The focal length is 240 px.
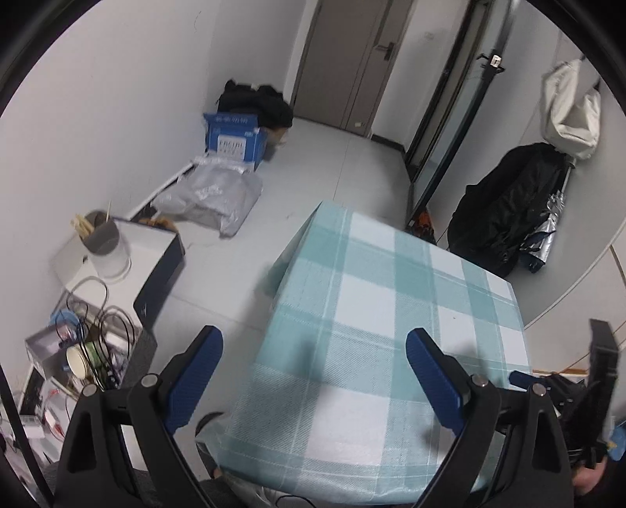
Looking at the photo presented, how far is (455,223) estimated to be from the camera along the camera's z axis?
2.262 feet

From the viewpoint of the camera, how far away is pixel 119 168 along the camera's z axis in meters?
0.56

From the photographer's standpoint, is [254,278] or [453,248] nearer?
[453,248]

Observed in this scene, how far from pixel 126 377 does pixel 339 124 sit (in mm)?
2534

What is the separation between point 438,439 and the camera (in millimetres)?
185

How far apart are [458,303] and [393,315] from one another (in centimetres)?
13.2

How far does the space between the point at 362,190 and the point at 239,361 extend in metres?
1.15

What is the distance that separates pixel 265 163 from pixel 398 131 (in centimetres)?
154.5

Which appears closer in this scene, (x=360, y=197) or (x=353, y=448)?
(x=353, y=448)

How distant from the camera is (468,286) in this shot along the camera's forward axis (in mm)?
352

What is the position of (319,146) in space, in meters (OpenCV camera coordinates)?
(0.054, -0.919, 1.683)

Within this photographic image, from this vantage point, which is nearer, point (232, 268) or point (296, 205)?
point (232, 268)

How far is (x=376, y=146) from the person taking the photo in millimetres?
2047

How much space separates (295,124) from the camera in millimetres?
1941

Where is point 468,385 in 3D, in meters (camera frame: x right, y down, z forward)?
(0.055, 0.042, 0.064)

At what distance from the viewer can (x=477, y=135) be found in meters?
0.79

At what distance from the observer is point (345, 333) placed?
0.816 ft
